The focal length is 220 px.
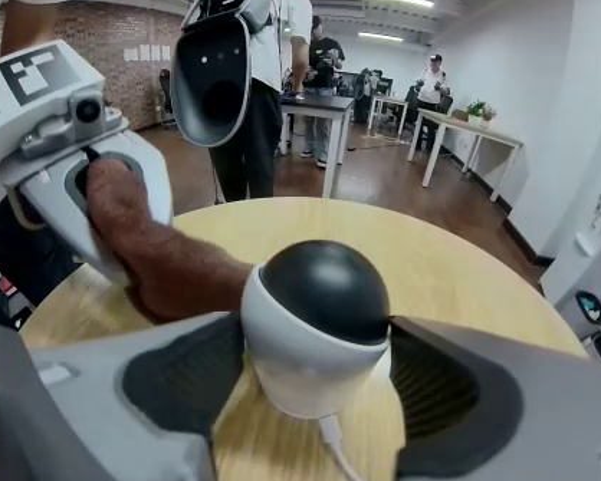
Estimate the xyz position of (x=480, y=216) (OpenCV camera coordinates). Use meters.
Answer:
(1.648, -0.186, 1.627)

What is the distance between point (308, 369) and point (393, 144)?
3947mm

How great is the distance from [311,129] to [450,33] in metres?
3.78

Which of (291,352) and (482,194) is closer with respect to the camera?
(291,352)

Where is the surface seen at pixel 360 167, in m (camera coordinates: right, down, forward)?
(0.694, -0.849, 2.384)

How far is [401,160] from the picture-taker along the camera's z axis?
2.68m

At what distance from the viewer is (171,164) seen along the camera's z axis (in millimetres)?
2319

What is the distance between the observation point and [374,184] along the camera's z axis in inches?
80.32

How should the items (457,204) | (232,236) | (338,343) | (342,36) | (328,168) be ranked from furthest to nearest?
(342,36), (457,204), (328,168), (232,236), (338,343)

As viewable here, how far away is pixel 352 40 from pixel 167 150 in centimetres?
515.3

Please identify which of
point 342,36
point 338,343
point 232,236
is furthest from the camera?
point 342,36

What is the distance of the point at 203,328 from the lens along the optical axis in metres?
0.08

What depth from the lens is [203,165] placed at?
7.513 ft

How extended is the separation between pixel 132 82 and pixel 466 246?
540.0 centimetres

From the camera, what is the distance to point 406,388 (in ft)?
0.26

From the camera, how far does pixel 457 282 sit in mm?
209

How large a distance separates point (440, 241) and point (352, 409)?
0.751 ft

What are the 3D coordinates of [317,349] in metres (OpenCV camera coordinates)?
(0.006, 0.039, 0.075)

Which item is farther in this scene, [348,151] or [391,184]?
[348,151]

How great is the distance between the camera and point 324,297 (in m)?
0.08

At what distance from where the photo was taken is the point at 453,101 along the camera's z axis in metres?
2.77

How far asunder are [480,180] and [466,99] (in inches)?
55.32

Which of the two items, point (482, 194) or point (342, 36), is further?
point (342, 36)
